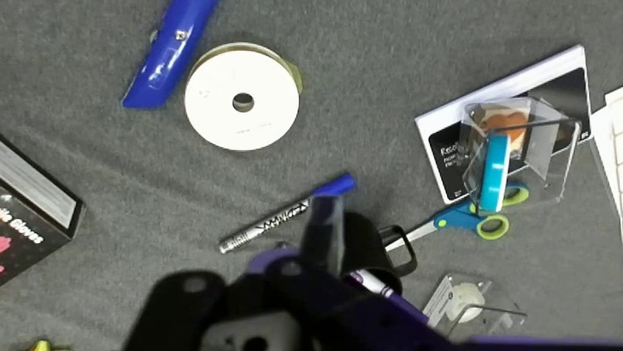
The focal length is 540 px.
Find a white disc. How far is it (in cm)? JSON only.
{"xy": [241, 96], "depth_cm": 50.5}
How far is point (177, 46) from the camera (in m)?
0.462
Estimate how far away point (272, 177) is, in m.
0.573
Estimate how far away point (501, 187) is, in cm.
52.4
